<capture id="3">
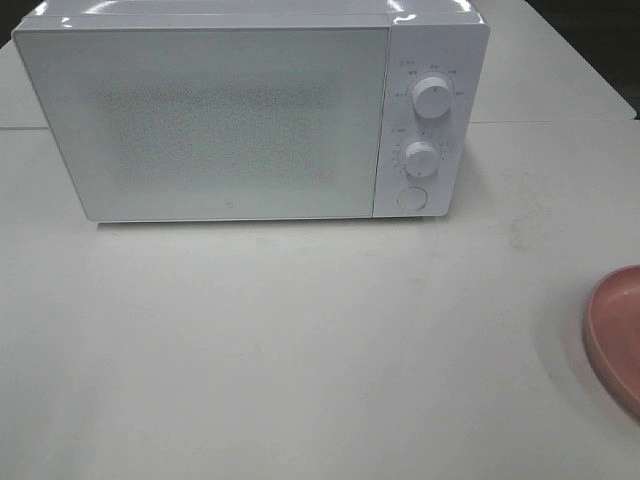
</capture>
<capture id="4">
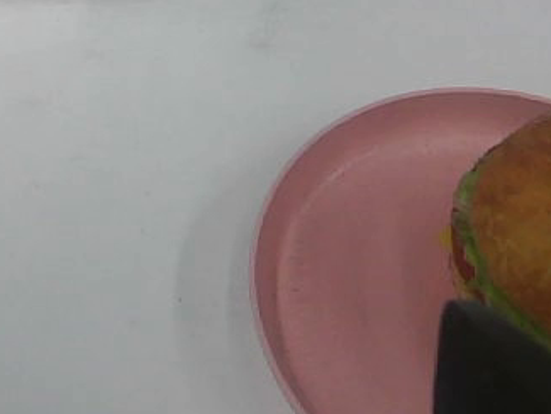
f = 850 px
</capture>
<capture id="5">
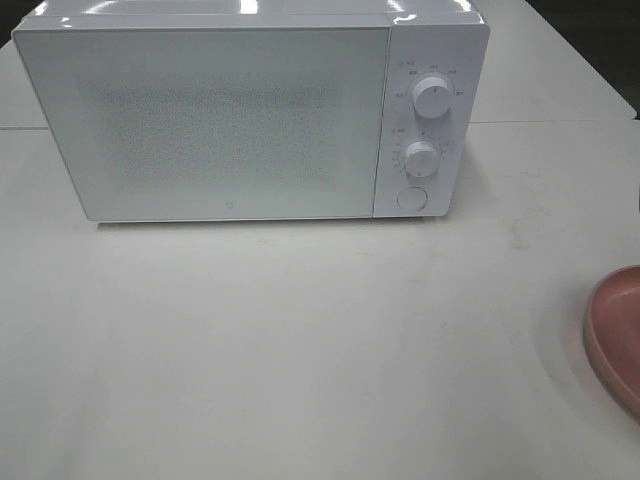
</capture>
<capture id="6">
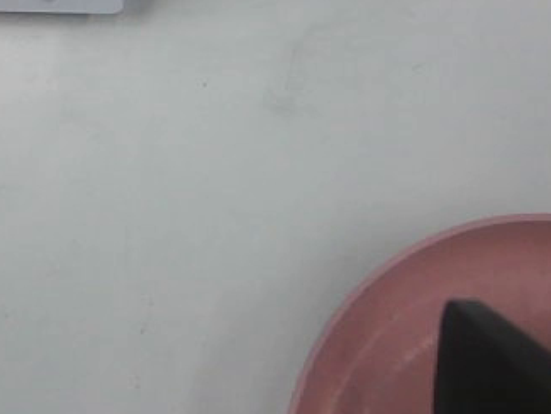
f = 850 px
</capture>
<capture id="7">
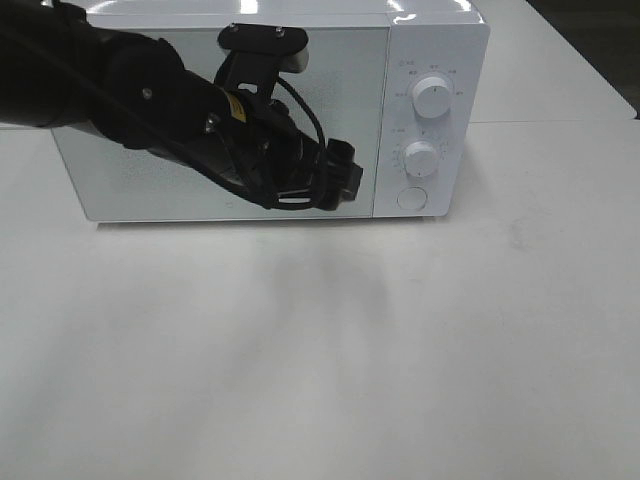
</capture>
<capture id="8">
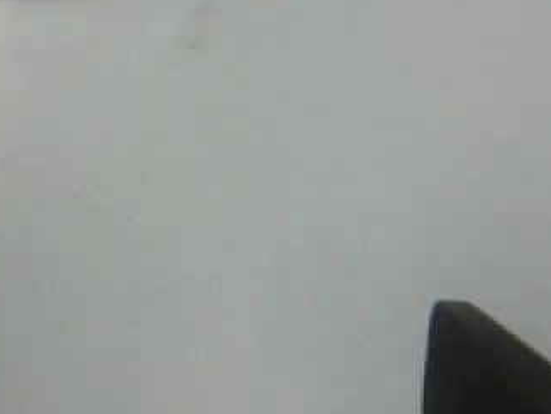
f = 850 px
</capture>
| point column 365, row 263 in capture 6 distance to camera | 368mm |
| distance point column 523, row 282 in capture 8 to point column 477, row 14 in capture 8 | 185mm |
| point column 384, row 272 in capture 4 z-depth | 405mm |
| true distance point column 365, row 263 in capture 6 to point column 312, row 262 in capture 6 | 22mm |
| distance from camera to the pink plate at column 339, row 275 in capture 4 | 403mm |
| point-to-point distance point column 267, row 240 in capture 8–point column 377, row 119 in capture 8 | 99mm |
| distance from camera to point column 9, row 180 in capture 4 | 443mm |
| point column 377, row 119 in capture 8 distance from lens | 465mm |
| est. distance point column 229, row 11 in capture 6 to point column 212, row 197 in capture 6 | 106mm |
